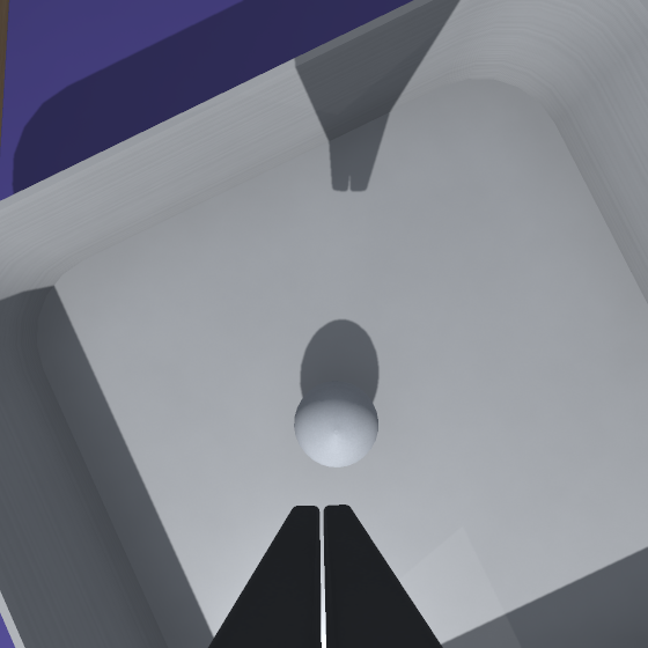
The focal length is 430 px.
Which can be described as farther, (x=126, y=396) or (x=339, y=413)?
(x=126, y=396)

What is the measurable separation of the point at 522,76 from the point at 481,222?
7.5cm

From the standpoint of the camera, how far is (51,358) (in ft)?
0.75

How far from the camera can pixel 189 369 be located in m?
0.23

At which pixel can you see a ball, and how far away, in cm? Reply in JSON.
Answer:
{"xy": [336, 424], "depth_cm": 18.6}

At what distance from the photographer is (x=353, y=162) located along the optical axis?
0.23 meters

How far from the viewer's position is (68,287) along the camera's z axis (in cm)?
23.1

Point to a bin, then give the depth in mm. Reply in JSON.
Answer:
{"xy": [377, 267], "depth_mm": 227}

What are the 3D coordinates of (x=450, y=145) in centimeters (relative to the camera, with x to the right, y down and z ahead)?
(6.7, -9.4, 22.8)

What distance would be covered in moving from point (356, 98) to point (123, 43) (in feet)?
0.46

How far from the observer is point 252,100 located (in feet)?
0.54

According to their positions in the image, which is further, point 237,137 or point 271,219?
point 271,219

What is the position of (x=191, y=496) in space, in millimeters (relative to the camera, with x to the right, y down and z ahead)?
(-69, 90, 226)

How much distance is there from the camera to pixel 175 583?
8.83 inches

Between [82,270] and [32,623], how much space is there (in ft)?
0.52

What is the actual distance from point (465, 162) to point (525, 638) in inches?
9.68

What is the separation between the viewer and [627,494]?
220mm

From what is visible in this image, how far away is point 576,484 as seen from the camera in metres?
0.22
